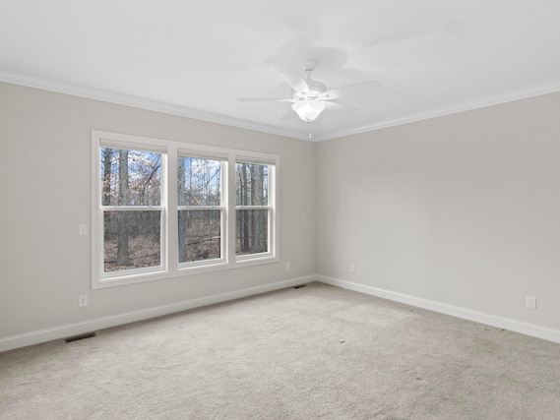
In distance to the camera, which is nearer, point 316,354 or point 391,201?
point 316,354

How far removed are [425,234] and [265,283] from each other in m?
2.43

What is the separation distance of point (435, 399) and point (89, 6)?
3420mm

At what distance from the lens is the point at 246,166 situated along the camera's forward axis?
16.7ft

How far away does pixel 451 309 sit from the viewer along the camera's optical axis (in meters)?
4.08

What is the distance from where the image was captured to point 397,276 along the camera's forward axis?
15.3 ft

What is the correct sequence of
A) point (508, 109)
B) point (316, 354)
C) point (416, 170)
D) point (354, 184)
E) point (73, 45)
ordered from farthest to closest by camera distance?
1. point (354, 184)
2. point (416, 170)
3. point (508, 109)
4. point (316, 354)
5. point (73, 45)

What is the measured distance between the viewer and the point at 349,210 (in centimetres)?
529

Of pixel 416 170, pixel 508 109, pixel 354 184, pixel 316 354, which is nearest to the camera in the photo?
pixel 316 354

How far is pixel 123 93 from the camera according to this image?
11.9 feet

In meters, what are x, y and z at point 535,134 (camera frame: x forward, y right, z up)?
(3.40, 2.63, 0.78)

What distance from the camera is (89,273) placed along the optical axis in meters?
3.55

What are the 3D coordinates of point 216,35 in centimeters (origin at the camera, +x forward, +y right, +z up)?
(239, -46, 125)

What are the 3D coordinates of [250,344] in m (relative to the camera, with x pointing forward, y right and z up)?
(3.23, -0.28, -1.31)

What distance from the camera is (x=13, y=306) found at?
10.3ft

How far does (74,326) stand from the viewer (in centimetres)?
345

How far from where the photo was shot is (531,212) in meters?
3.43

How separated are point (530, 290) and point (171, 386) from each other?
3601 mm

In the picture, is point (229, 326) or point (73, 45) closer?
point (73, 45)

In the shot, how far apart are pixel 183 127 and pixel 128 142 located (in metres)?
0.73

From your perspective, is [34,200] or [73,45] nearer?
[73,45]

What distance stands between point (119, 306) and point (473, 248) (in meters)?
4.14

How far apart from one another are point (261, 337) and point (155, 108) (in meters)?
2.88
